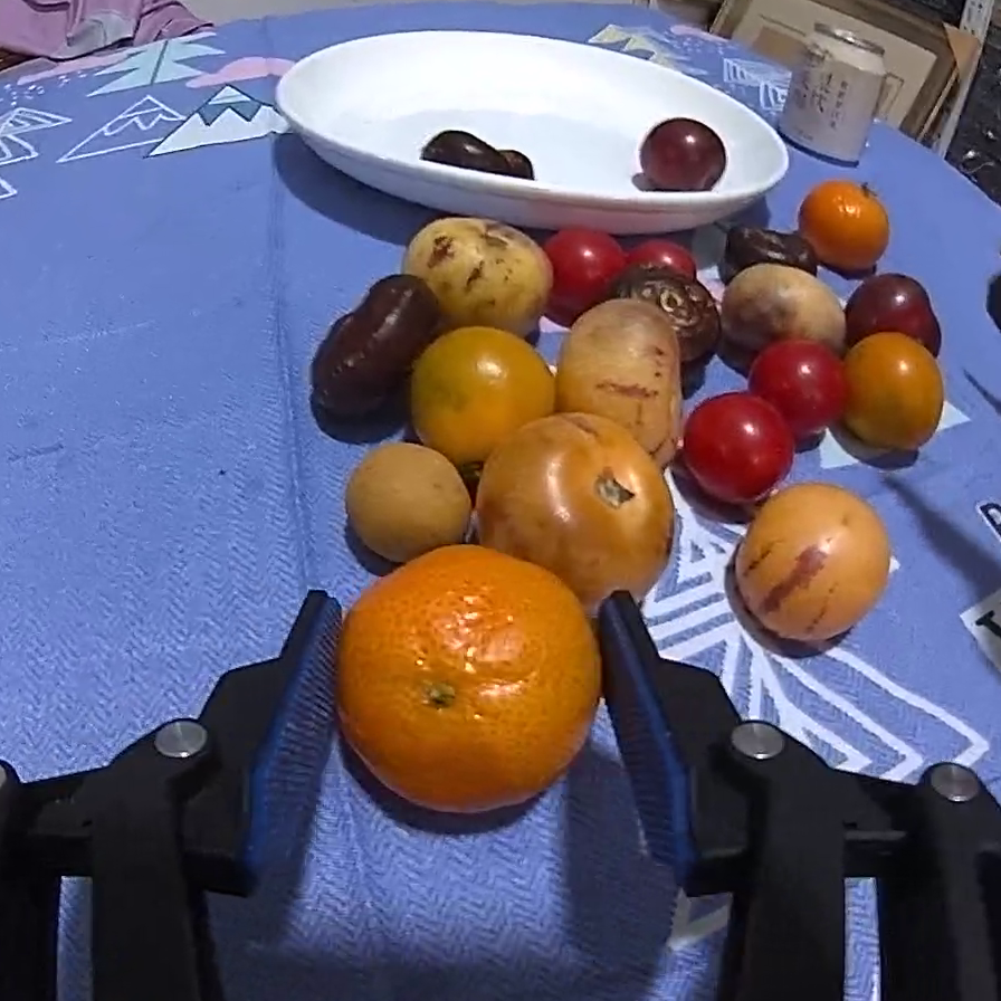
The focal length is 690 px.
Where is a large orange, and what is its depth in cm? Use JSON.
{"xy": [467, 689], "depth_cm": 9.8}
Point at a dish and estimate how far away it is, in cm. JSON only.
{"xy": [579, 110], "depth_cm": 37.1}
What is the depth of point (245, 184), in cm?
29.0
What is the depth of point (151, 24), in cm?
82.7
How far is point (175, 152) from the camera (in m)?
0.317
